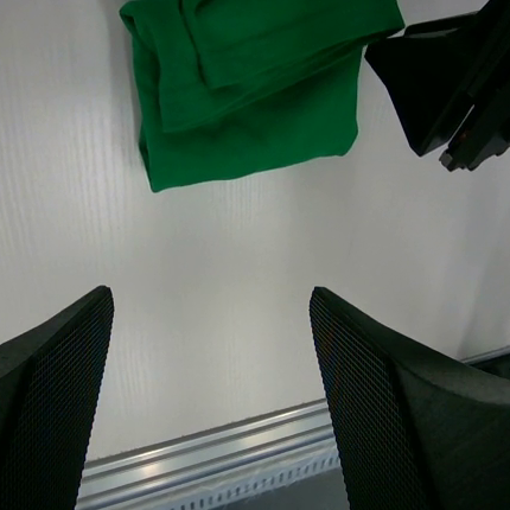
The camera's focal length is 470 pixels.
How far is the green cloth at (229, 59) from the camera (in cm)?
27.5
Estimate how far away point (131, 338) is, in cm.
38.2
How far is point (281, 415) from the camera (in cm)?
49.7
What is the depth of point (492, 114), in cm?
20.6
